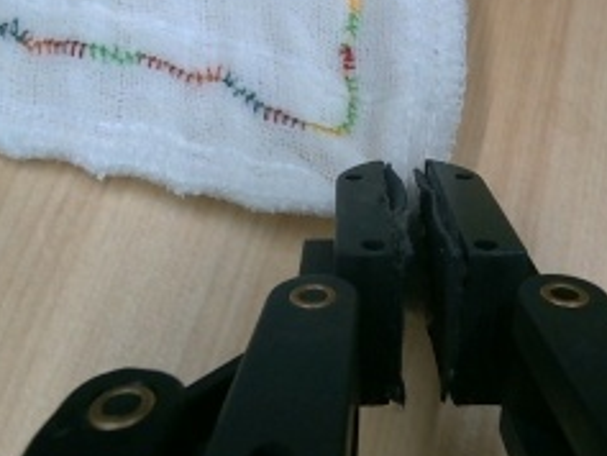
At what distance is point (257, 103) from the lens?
0.368ft

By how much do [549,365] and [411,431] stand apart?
50 mm

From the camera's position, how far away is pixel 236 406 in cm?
5.6

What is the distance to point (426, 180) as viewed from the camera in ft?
0.32

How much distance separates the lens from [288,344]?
0.06 meters

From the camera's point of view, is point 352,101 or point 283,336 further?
point 352,101

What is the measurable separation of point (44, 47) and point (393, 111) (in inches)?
3.31

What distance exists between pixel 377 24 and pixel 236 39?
30 millimetres

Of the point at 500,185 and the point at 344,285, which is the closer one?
the point at 344,285

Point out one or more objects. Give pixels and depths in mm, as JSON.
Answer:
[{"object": "cloth", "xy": [142, 49], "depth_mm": 121}]

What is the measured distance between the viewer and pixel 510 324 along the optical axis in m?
0.07

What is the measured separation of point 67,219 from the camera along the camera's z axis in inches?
5.12

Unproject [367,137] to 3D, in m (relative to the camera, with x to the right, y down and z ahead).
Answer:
(0.013, -0.018, 0.110)

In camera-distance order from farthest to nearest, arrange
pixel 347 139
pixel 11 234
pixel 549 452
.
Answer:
pixel 11 234 > pixel 347 139 > pixel 549 452

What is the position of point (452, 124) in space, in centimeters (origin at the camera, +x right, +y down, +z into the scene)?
(3.0, -2.1, 10.8)

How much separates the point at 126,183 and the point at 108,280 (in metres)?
0.02

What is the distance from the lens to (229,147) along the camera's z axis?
0.371 ft

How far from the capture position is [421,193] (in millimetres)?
99
